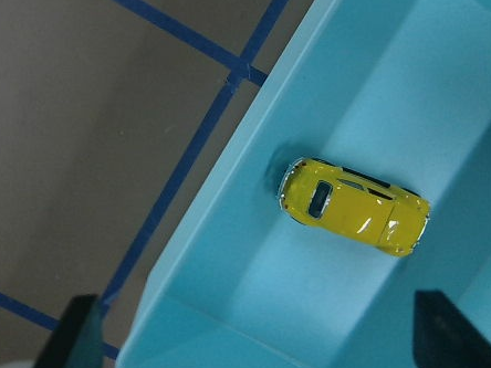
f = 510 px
Prompt: Determine whether the car is narrower than 30 millimeters.
Response: no

Prompt: Camera distance of the car in mm? Leave out the unit.
Response: 344

Prompt: Need the car's length. (Unit: mm) Leave out the unit.
Response: 107

